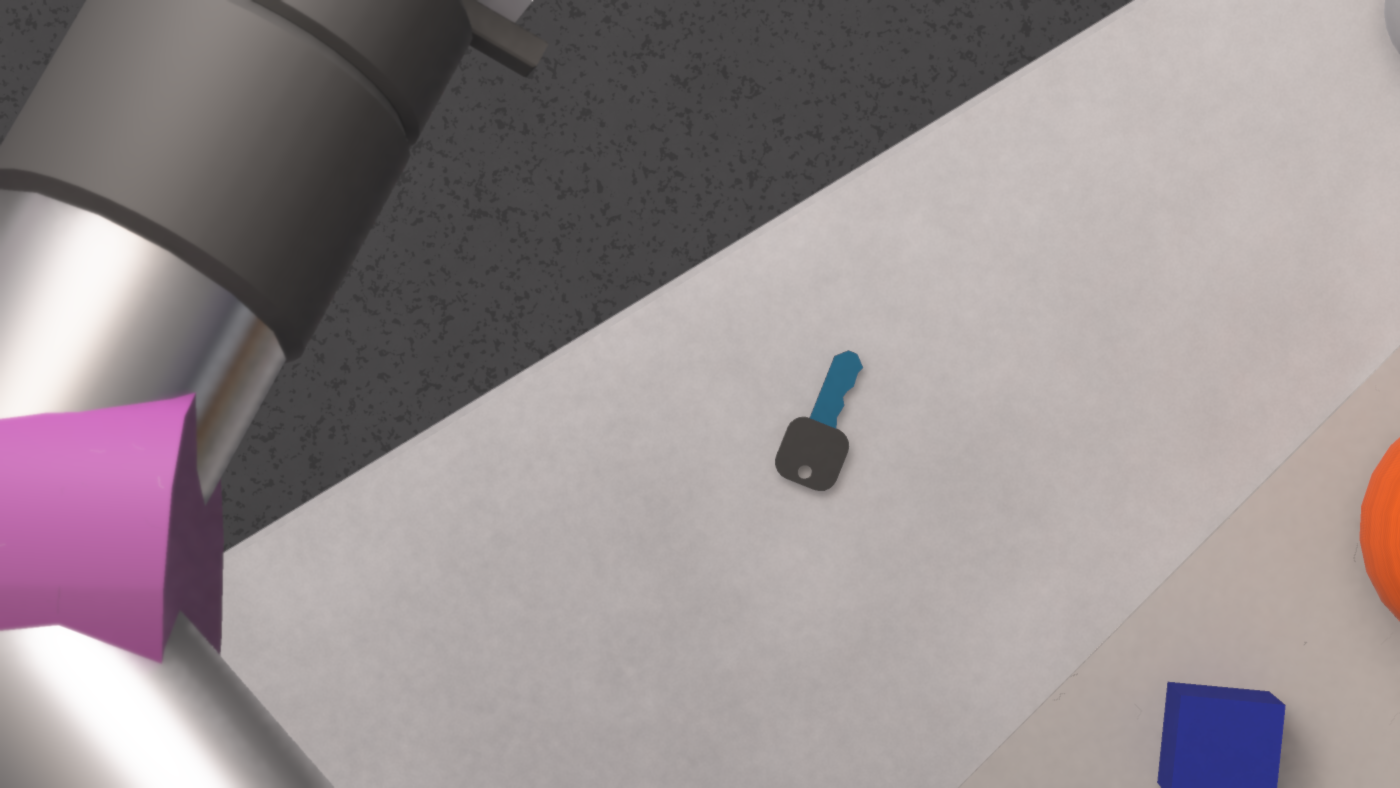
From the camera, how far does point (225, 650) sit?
40.81 inches

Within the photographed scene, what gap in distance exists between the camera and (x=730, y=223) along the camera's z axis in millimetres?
1727

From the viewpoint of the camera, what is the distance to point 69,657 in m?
0.618

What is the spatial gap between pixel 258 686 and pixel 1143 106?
300mm

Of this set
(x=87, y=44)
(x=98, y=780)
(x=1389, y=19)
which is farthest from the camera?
(x=1389, y=19)

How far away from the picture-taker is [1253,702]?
1.006 meters

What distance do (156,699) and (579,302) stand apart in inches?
44.01

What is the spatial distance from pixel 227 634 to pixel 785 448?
167 millimetres

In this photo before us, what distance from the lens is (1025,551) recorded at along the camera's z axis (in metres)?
1.036

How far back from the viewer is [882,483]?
1035mm

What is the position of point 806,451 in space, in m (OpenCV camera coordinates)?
(0.030, 0.016, 1.030)

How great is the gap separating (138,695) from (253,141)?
0.350 ft

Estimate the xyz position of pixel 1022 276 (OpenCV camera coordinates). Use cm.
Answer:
(9.1, -3.3, 103.2)

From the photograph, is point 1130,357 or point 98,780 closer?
point 98,780

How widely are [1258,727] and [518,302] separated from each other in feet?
2.537

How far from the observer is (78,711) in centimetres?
61.2

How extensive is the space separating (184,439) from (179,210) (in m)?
0.042

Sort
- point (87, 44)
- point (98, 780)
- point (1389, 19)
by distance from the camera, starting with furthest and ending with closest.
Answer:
1. point (1389, 19)
2. point (87, 44)
3. point (98, 780)

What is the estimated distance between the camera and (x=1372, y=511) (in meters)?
0.992

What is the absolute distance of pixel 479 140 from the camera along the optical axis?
1.725 metres

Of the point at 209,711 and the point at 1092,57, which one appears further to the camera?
the point at 1092,57

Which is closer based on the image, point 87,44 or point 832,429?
point 87,44

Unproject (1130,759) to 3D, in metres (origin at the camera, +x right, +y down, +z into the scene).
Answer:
(0.122, 0.104, 1.036)
